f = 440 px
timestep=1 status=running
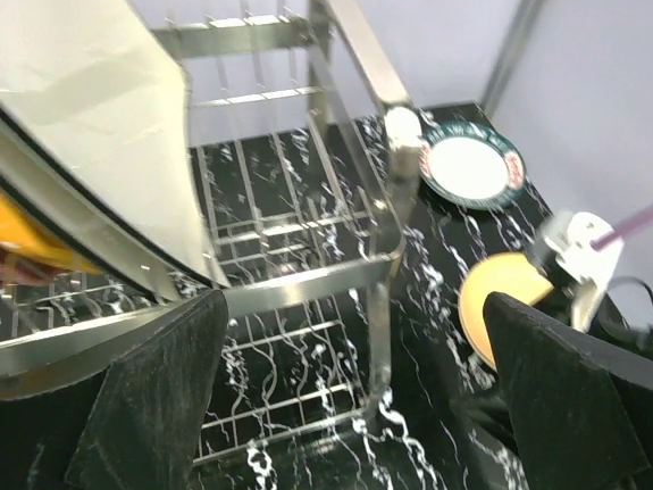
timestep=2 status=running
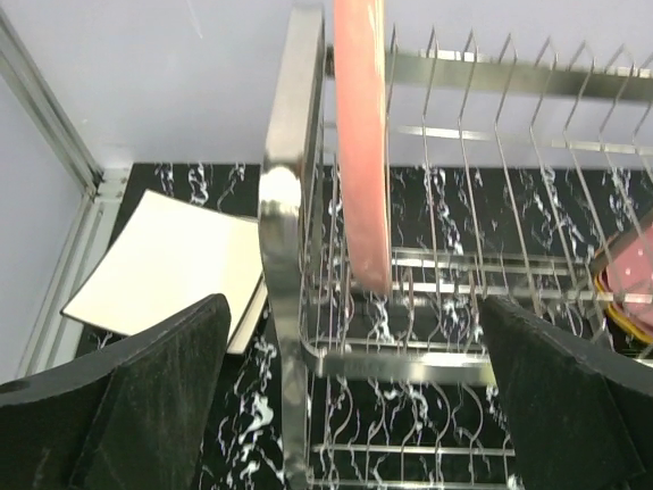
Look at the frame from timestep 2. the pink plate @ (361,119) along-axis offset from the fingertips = 4.0 cm.
